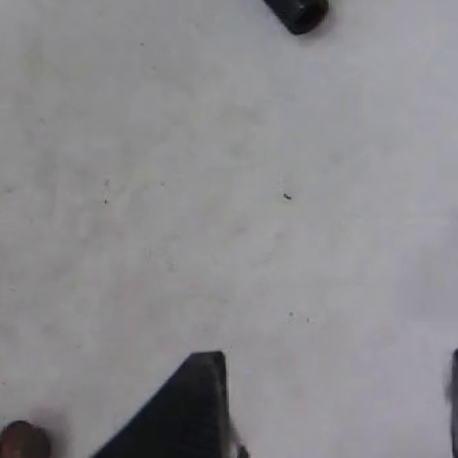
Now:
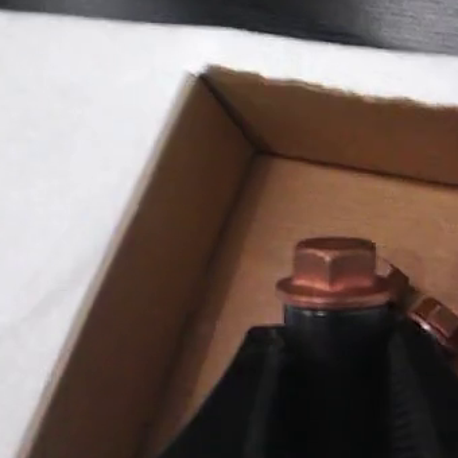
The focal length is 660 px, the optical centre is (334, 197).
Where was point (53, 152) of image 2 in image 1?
out of view
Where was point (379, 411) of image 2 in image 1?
moved
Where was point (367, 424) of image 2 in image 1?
moved
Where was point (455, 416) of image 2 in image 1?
on the gripper
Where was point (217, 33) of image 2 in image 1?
out of view
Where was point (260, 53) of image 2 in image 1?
out of view
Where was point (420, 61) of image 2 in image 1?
out of view
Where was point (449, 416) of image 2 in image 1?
on the gripper
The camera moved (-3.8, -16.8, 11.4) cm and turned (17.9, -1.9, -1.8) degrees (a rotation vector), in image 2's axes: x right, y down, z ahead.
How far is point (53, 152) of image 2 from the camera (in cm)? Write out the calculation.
Match in image 1: out of view, so can't triangulate
Depth by eye ~ 28.3 cm
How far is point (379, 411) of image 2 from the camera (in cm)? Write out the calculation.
Match in image 1: it moved, so can't triangulate
Depth by eye ~ 11.0 cm
